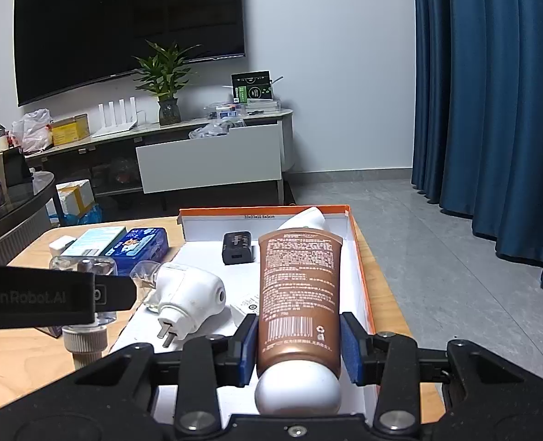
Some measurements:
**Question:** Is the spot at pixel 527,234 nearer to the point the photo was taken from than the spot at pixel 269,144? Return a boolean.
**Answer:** true

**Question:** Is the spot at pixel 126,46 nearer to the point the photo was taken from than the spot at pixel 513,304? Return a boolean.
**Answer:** false

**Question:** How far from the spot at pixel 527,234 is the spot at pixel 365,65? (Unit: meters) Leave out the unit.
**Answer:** 1.19

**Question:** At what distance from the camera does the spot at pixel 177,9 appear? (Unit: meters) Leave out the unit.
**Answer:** 1.48

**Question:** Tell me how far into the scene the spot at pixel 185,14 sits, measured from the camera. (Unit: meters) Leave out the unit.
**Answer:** 1.50

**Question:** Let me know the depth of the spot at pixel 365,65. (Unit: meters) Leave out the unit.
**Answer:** 1.66

